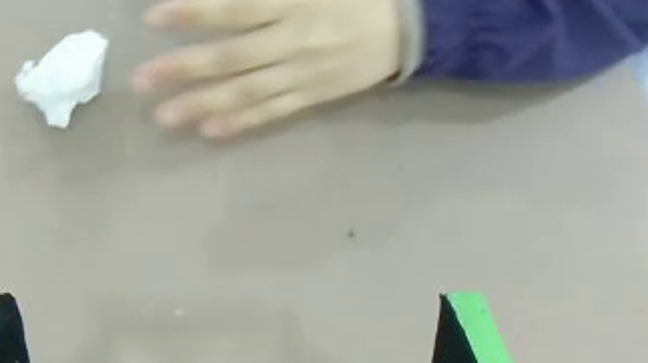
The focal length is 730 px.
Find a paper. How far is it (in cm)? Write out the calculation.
Position in the image: (65, 81)
Opposite edges: (34, 105), (103, 37)
Size in pixels = sqrt((103 - 34)^2 + (105 - 37)^2) = 97 px
Actual size: about 5.7 cm
Distance = focal length * actual size / size in pixels = 730 * 5.7 / 97 = 42.9 cm
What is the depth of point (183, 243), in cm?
41.3
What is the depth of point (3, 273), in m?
0.40
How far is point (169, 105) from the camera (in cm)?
40.8
